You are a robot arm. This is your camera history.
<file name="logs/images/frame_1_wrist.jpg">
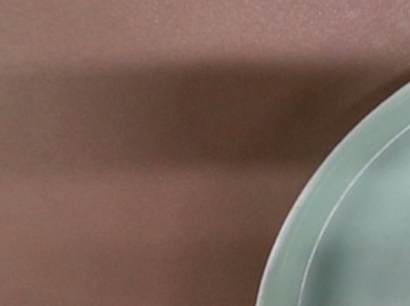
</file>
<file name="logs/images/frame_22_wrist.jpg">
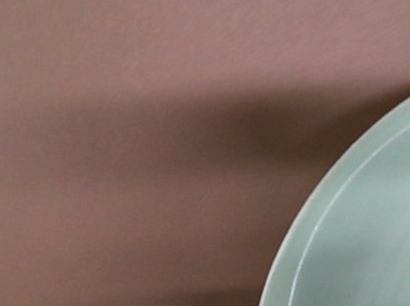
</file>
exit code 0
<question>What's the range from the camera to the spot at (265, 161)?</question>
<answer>8.2 inches</answer>
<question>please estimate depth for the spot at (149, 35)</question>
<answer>8.2 inches</answer>
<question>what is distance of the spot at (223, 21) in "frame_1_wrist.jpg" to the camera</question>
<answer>6.0 inches</answer>
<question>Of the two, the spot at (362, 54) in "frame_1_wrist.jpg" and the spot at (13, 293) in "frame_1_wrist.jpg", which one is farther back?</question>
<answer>the spot at (13, 293) in "frame_1_wrist.jpg"</answer>
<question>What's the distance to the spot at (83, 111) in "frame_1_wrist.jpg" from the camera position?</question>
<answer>6.5 inches</answer>
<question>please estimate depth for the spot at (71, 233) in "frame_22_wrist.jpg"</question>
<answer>9.0 inches</answer>
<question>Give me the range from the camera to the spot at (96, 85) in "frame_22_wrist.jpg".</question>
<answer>8.5 inches</answer>
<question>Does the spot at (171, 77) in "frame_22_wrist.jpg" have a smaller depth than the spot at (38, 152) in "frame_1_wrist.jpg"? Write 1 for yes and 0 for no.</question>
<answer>0</answer>
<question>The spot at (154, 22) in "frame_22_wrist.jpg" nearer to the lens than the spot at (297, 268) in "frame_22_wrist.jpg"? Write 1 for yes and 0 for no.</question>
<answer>0</answer>
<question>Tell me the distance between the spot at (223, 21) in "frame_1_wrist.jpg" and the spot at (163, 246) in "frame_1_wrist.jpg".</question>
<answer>2.7 inches</answer>
